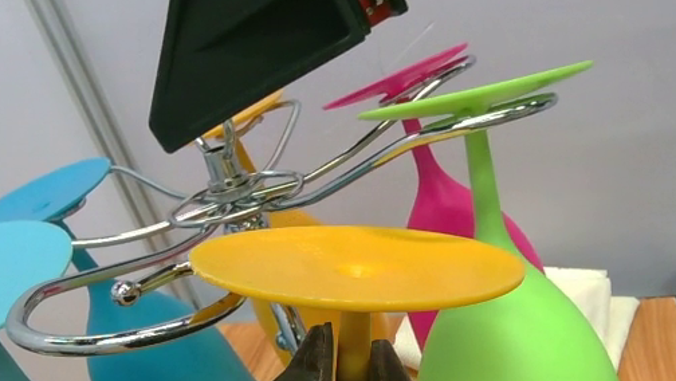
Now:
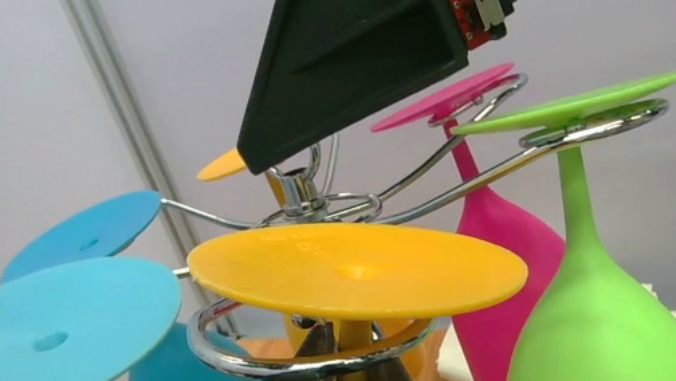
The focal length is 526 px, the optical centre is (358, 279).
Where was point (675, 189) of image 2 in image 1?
[629, 178]
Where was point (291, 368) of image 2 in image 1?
moved
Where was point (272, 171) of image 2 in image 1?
moved
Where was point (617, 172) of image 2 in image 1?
[574, 160]
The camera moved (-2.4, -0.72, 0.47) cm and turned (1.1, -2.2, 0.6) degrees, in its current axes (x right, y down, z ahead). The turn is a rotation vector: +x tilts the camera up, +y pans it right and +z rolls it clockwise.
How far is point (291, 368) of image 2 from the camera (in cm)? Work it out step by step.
Same point in image 1: it moved, so can't triangulate
Depth ≈ 9.7 cm
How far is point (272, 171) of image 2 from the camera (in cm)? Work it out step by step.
Same point in image 1: it moved, so can't triangulate
Depth ≈ 20.1 cm
